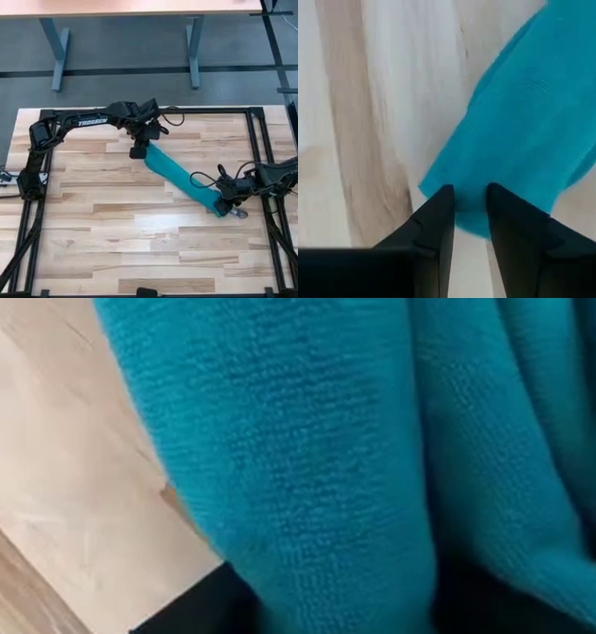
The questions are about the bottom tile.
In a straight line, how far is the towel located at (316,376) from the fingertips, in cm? It's 4.6 cm.
